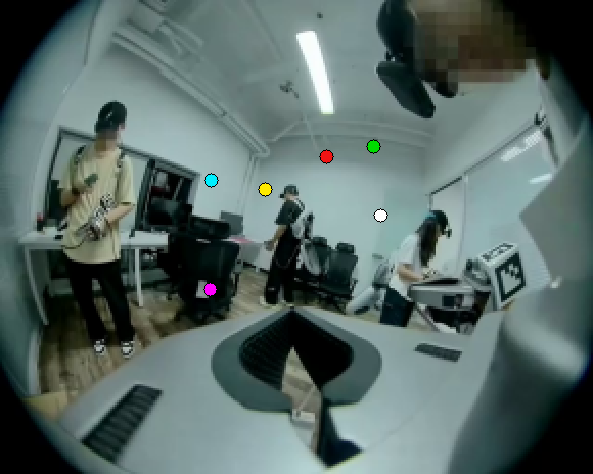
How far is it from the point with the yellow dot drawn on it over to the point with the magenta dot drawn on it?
About 276 centimetres
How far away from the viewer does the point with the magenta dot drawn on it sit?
About 103 centimetres
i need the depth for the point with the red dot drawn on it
About 280 centimetres
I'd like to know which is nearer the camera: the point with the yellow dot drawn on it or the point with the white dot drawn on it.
The point with the white dot drawn on it
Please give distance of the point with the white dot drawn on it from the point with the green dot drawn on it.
About 154 centimetres
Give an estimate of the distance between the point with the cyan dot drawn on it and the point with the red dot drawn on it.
About 242 centimetres
